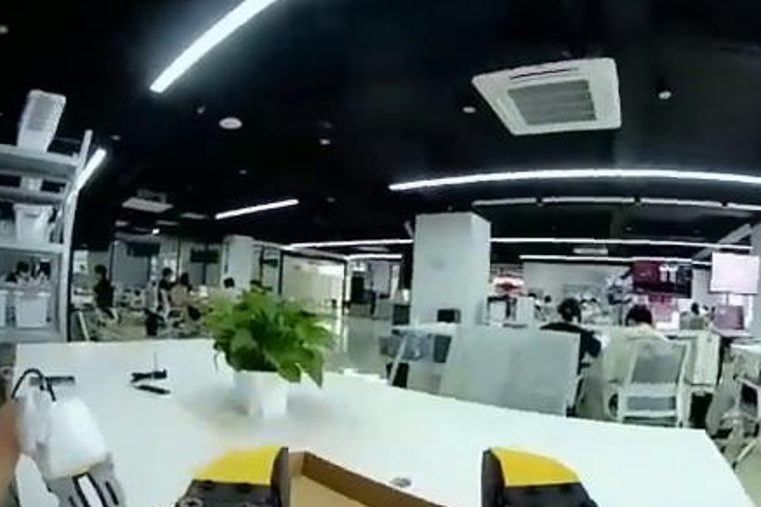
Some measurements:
**Question:** Does the width of the plant exceed 100 millimeters? Reply YES or NO.
**Answer:** YES.

**Question:** Please report the distance between the lens and the plant. Reply in plain English.
**Answer:** It's about 847 millimeters away.

